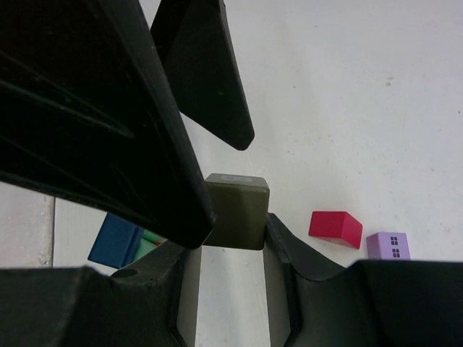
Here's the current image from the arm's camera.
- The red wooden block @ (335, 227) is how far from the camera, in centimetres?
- 30 cm.
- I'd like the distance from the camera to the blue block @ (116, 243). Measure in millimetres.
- 212 mm.
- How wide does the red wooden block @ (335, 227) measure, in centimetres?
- 3 cm.
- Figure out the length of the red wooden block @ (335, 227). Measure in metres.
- 0.06 m.
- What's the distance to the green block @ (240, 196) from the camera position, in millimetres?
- 121 mm.
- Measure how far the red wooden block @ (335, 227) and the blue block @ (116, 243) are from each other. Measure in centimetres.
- 21 cm.
